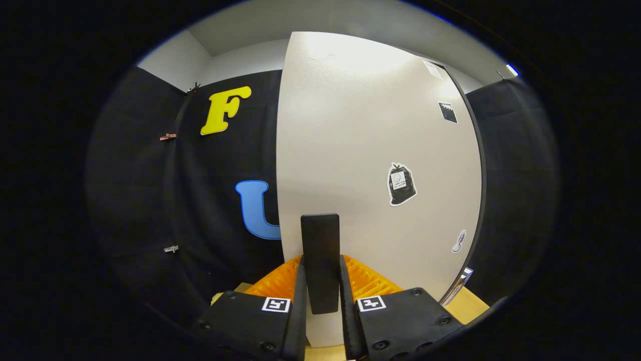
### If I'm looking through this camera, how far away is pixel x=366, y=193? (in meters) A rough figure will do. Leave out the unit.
0.18

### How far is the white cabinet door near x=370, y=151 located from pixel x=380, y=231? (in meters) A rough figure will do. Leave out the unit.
0.11

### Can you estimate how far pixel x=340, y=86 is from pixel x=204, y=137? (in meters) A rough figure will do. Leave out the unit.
0.81

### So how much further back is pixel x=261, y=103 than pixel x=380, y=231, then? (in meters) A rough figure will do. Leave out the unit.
0.49

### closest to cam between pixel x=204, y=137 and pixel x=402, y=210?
pixel x=402, y=210

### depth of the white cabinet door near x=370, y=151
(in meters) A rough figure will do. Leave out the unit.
0.17

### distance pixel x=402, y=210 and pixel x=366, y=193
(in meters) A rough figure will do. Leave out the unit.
0.05

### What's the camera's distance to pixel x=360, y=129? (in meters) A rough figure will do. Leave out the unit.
0.17

